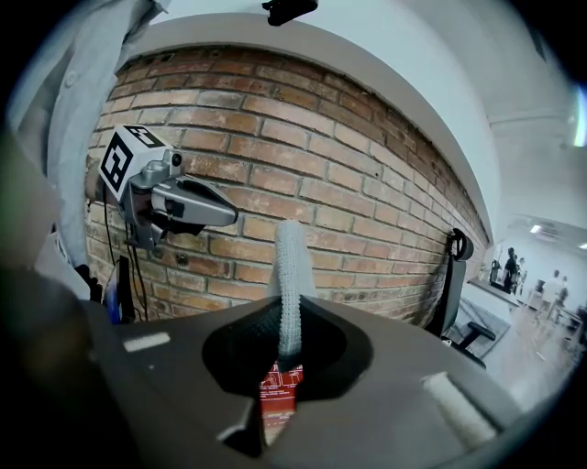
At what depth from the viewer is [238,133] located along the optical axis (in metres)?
0.27

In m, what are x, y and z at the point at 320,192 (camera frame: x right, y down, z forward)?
(0.068, -0.097, 0.344)

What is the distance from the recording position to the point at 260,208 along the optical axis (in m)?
0.32

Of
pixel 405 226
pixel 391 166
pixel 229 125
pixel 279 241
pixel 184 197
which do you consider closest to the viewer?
pixel 279 241

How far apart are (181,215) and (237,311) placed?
5.32 inches

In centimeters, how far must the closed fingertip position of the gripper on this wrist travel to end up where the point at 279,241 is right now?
4.5

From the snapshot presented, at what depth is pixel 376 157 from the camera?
362 mm

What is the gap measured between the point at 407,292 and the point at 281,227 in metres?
0.77

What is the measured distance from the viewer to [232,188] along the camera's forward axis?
0.30 m

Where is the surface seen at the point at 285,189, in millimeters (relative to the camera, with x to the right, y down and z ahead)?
(-19, -100, 323)

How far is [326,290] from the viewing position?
407mm

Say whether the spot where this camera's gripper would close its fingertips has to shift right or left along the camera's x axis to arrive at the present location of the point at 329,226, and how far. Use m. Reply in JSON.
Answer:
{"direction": "right", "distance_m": 0.104}

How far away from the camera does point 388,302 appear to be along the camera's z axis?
50.4 cm

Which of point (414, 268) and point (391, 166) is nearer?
point (391, 166)

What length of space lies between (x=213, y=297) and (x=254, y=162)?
0.37 metres

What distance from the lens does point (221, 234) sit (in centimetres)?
31.0

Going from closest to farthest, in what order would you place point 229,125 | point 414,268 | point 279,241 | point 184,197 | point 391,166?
point 279,241, point 184,197, point 229,125, point 391,166, point 414,268

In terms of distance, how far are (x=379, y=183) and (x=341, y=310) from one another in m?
0.43

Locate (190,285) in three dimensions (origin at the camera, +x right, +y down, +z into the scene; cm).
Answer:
(-28.1, 14.9, 31.1)

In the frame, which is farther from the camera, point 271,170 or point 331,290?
point 331,290

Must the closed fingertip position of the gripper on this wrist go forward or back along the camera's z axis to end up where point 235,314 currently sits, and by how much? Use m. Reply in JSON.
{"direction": "back", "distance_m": 0.042}

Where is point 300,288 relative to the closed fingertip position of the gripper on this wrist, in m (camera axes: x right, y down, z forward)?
(0.012, -0.012, -0.011)

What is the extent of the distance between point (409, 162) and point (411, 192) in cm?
11.5

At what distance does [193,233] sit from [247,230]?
0.13 metres

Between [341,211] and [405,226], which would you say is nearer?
[341,211]

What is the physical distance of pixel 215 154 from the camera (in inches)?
10.67

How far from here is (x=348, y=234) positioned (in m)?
0.39
